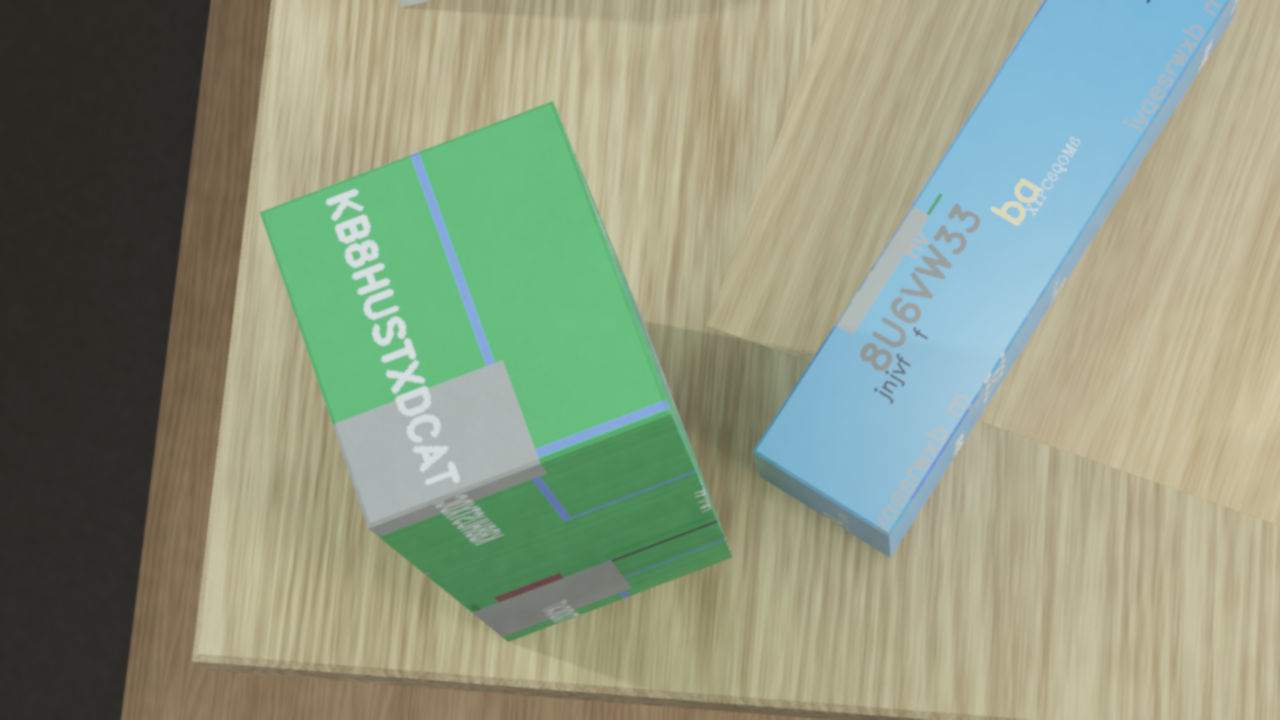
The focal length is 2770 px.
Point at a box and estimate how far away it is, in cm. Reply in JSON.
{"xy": [495, 377], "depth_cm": 56.4}
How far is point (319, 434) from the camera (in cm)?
77.5
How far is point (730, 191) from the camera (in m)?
0.78
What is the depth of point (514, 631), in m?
0.74
